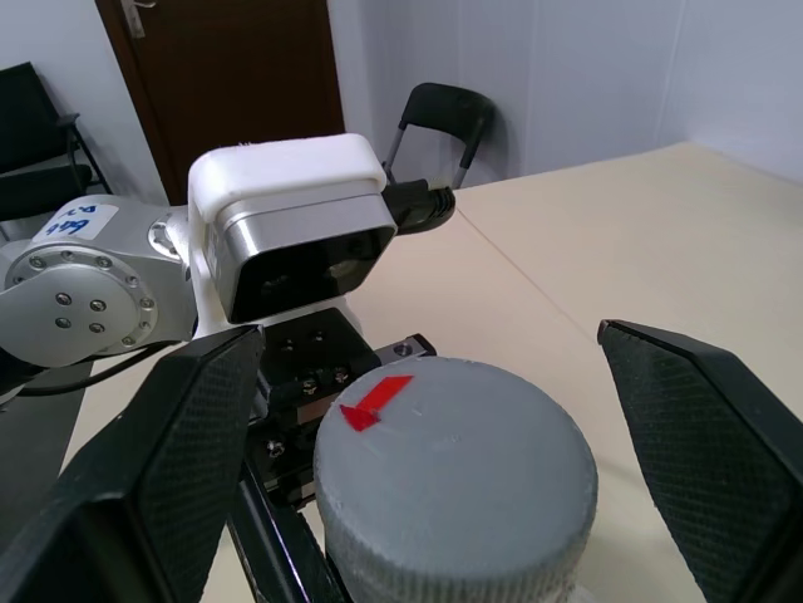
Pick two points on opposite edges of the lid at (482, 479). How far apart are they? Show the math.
True size ≈ 4.7 cm
Opposite edges: (314, 479), (597, 479)
Apparent size = 597 − 314 = 283 px
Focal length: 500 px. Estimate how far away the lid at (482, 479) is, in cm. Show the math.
Depth = focal length × true size ÷ apparent size = 500 × 4.7 ÷ 283 = 8.3 cm
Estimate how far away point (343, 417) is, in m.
0.09
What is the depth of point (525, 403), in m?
0.09
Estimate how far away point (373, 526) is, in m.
0.07
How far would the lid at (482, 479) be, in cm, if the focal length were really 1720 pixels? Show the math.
Depth = focal length × true size ÷ apparent size = 1720 × 4.7 ÷ 283 = 28.6 cm
